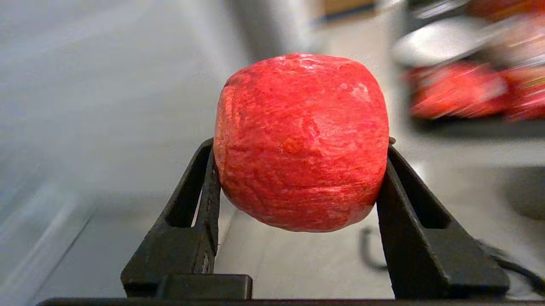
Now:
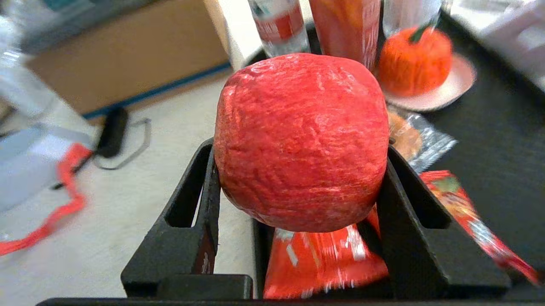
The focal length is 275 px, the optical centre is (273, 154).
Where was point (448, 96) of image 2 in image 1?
out of view
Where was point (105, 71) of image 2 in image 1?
out of view
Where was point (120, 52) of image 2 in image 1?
out of view
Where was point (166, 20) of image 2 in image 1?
out of view
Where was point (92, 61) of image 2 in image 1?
out of view
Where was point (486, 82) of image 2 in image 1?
out of view
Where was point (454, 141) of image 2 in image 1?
out of view
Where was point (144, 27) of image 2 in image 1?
out of view
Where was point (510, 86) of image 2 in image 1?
out of view
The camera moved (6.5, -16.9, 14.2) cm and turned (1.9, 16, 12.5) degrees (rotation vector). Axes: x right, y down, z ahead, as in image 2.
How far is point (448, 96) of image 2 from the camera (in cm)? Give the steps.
In image 1: out of view, so can't triangulate
Depth by eye: about 29.5 cm
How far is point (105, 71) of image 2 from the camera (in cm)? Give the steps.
In image 1: out of view, so can't triangulate
Depth by eye: about 41.9 cm
